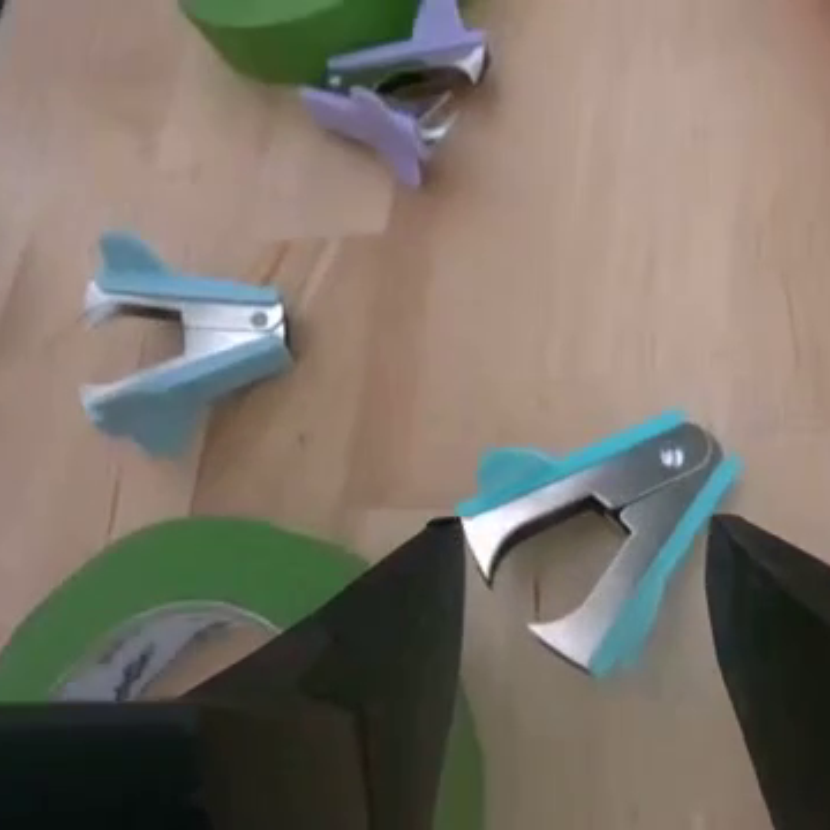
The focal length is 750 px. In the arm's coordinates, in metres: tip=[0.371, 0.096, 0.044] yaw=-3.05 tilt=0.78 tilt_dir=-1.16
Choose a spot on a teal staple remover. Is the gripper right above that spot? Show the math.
Teal staple remover: pixel (655, 466)
Spot straight below the gripper: (638, 591)
Gap right in the picture ≈ 0.004 m
Gap up in the picture ≈ 0.026 m
Picture right, in the arm's axes = (cos(yaw), sin(yaw)) = (cos(-3.05), sin(-3.05)) = (-0.996, -0.091)
Picture up, in the arm's axes = (-sin(yaw), cos(yaw)) = (0.091, -0.996)
Move = gap right × picture right + gap up × picture up = 0.004 × (-0.996, -0.091) + 0.026 × (0.091, -0.996) = (-0.002, -0.026) m
New position = tip + move = (0.371, 0.096) + (-0.002, -0.026) = (0.369, 0.070) m
Distance to move = √((-0.002)² + (-0.026)²) = 0.026 m
Lined up (within 0.02 m)? 0.026 ≥ 0.02, so no
